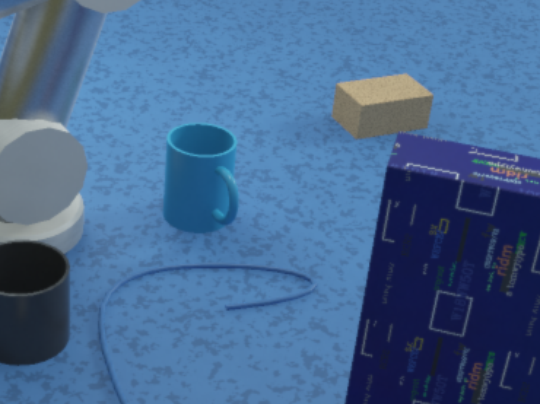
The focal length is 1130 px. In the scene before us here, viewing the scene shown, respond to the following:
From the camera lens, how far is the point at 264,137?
1.377m

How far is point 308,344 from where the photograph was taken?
1042mm

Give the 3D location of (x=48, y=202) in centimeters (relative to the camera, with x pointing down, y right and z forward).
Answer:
(0.0, -21.5, 108.9)

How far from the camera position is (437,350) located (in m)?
0.839

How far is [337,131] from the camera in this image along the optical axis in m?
1.408

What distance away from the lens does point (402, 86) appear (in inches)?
56.07

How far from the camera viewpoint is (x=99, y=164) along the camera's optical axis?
1.286 metres

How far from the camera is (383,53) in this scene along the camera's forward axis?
1627 millimetres

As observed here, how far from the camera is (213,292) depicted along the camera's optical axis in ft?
3.600

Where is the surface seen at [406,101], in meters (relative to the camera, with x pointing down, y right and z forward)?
(-0.123, 0.167, 1.399)

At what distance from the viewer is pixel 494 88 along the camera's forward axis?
5.120 ft
